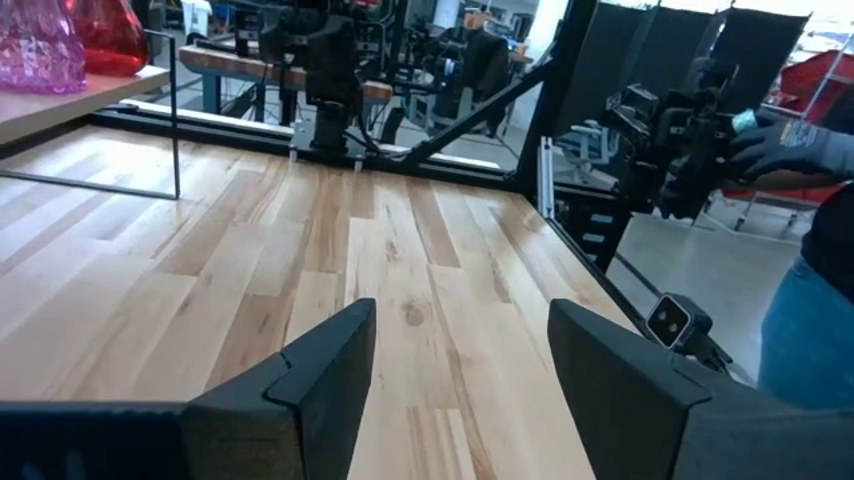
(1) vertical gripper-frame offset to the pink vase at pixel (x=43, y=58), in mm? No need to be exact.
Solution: Approximately 75 millimeters up.
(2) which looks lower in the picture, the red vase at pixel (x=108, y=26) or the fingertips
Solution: The fingertips are lower in the picture.
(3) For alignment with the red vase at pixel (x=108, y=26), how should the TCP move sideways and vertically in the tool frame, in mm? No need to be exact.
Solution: Adjust 290 millimeters left and 107 millimeters up.
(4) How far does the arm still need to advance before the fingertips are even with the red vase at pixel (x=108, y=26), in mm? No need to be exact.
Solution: Looks like 316 millimeters.
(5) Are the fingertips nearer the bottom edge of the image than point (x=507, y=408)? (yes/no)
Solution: No.
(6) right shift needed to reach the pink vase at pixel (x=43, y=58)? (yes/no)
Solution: No
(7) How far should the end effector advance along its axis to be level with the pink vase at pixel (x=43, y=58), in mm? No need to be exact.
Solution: About 213 millimeters.
